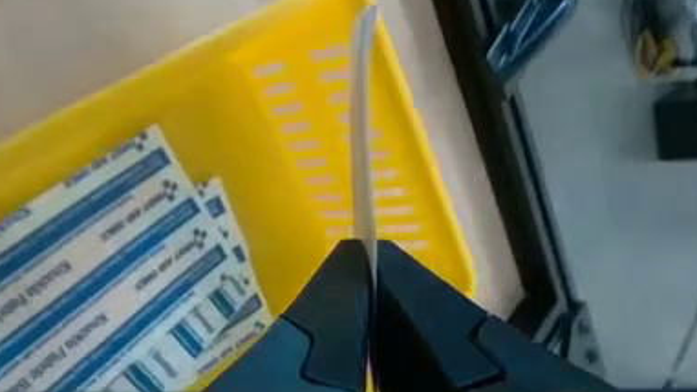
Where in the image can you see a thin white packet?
(364, 119)

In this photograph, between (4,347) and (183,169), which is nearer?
(4,347)

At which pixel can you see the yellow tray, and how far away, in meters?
(310, 119), 0.195 meters

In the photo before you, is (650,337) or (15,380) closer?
(15,380)

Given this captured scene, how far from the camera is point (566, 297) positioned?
329 millimetres

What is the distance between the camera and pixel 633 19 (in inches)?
100.22

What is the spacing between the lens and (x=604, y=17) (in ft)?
7.707

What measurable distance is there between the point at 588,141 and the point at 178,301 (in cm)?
229.3

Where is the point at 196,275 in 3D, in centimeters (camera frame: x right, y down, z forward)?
(-4.8, 2.5, 18.6)

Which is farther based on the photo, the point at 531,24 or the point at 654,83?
the point at 654,83

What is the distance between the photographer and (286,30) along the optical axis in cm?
17.3

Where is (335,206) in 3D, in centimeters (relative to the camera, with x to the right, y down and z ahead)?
(-0.5, 0.3, 21.1)

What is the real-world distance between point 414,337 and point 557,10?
9.46 inches

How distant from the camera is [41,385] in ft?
0.502

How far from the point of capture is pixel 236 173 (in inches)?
7.75

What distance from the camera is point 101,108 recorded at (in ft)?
0.371

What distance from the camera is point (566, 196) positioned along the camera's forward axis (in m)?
2.138

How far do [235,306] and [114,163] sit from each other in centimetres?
6.2
